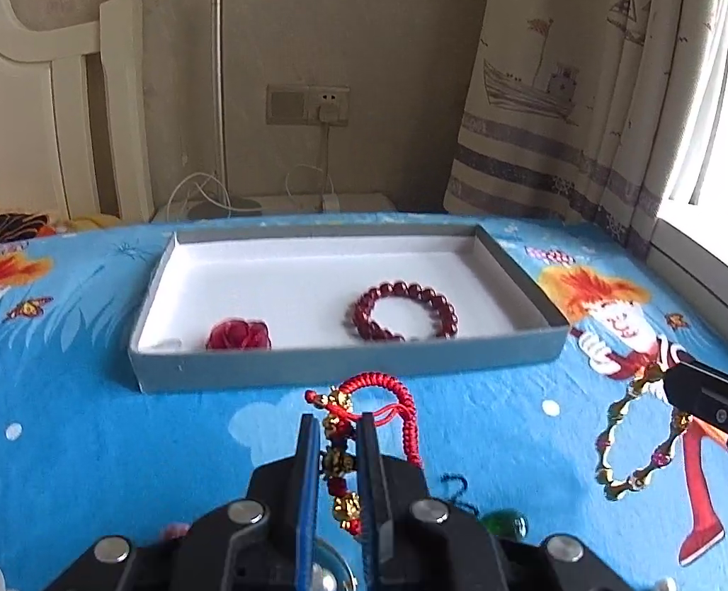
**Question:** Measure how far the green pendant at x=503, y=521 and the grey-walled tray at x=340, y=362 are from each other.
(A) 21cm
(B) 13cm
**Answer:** (B)

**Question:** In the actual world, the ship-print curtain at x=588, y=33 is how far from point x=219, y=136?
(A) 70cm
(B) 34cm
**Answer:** (A)

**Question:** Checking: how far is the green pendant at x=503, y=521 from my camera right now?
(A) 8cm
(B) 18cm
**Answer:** (B)

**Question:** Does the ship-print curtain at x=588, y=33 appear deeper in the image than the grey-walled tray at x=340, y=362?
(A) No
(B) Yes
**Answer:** (B)

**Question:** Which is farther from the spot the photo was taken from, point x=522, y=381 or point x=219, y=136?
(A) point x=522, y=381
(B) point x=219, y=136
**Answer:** (B)

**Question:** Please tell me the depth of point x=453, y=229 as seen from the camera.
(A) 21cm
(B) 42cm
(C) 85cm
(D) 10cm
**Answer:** (B)

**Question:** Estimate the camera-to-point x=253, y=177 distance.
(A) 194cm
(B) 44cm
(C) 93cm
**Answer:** (C)

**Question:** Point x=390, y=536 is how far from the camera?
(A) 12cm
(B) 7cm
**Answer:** (B)

